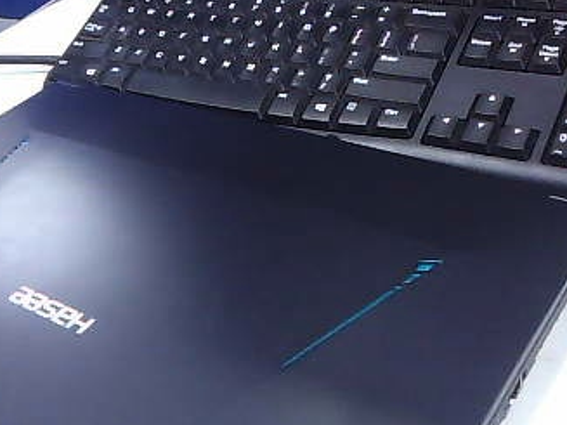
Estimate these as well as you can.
Query: Find which of the surface at (274, 47) and the surface at (115, 368) lies farther from the camera.
Result: surface at (274, 47)
Query: Work out how far the surface at (241, 96) is from the camera's viewpoint. Measure in centimeters.
Result: 48.6
Query: So how far away from us is the surface at (149, 0) in this picture, in centimeters?
Result: 57.8
Query: how about the surface at (7, 124), is it farther than 81 centimetres from the camera
True or false?
Result: false
Query: Let me know the depth of the surface at (375, 158). Measure in centimeters.
Result: 39.9
Query: Checking: how far is the surface at (99, 259) from my camera right now, in centimeters?
Result: 36.2
